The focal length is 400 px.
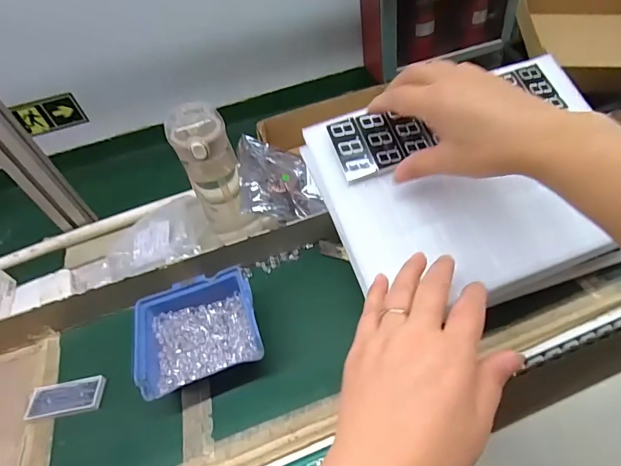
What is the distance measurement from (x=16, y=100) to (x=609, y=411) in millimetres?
2123

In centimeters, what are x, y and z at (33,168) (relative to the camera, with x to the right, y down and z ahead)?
(-38.9, -9.2, 60.9)

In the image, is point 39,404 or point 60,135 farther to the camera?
point 60,135

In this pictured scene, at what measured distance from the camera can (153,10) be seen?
1.902 meters

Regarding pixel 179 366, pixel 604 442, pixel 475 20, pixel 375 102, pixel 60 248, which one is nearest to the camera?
pixel 375 102

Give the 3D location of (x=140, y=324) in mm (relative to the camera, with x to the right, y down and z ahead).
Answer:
(-149, 81, 369)

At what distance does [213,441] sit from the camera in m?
0.329

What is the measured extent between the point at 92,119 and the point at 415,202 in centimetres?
197.1

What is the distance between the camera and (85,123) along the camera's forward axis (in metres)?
1.918

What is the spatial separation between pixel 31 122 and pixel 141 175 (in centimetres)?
48.6

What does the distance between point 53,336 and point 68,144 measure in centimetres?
176.0

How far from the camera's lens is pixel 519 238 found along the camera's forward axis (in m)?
0.312

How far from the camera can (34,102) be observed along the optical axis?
1.769 metres

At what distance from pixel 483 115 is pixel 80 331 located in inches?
17.17

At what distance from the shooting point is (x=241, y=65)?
84.36 inches

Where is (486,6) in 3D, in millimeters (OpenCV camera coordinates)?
(928, -1191, 1996)

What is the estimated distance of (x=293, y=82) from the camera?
221.8 cm

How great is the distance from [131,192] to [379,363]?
2.212 m

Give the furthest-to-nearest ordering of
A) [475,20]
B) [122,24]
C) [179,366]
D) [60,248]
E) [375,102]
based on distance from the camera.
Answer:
[475,20]
[122,24]
[60,248]
[179,366]
[375,102]

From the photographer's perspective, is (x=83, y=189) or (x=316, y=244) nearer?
(x=316, y=244)

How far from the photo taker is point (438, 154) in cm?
28.5

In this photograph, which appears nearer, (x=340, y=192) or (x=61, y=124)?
(x=340, y=192)

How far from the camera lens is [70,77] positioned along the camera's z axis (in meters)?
1.805
